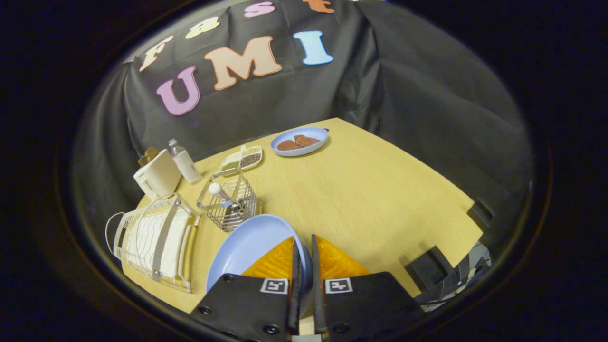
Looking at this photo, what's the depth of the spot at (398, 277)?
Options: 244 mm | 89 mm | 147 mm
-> 147 mm
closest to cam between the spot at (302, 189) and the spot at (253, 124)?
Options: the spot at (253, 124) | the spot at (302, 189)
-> the spot at (302, 189)
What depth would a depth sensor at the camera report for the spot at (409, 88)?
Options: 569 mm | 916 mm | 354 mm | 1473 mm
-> 569 mm
